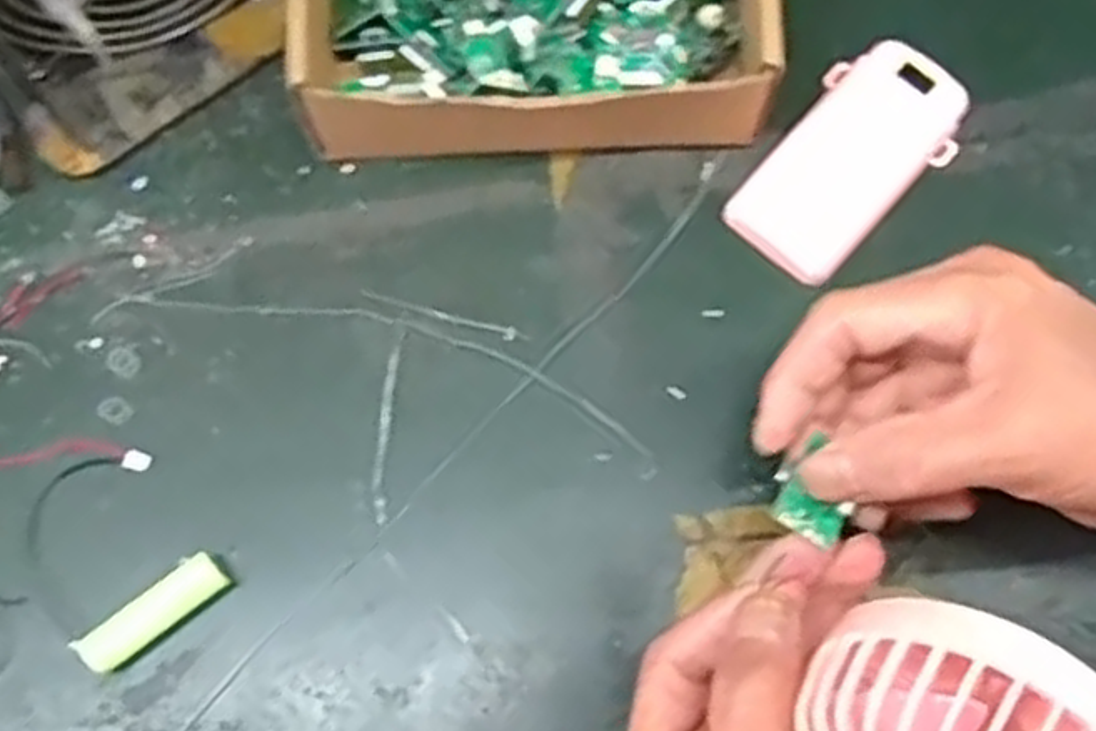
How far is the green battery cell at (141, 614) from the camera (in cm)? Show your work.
Opposite edges: (85, 664), (221, 563)
True span ≈ 5.7 cm
Apparent span = sqrt((221 - 85)^2 + (664 - 563)^2) = 169 px
Focal length ≈ 1140 px
Distance = focal length * true span / apparent span = 1140 * 5.7 / 169 = 38.4 cm
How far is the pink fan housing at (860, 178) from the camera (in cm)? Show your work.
Opposite edges: (934, 60), (769, 261)
True span ≈ 9.5 cm
Apparent span = sqrt((934 - 769)^2 + (261 - 60)^2) = 260 px
Distance = focal length * true span / apparent span = 1140 * 9.5 / 260 = 41.7 cm
